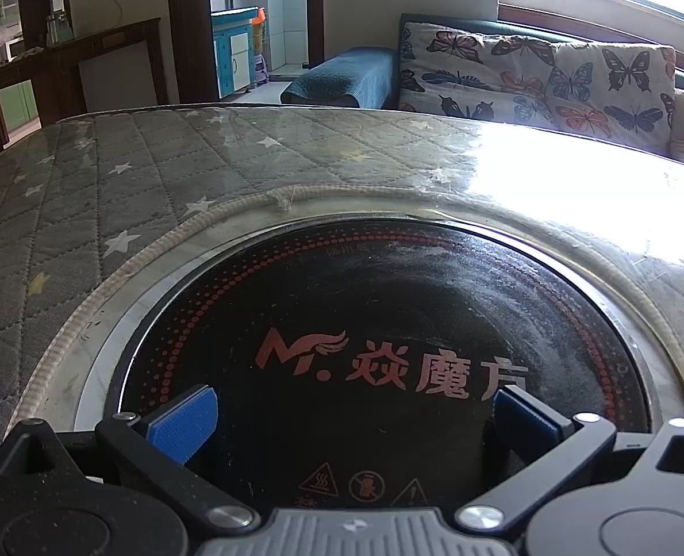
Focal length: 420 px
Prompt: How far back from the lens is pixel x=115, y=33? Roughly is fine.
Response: Approx. 1601 millimeters.

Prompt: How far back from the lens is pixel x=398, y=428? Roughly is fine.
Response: Approx. 151 millimeters.

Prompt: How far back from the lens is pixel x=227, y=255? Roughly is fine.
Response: Approx. 234 millimeters.

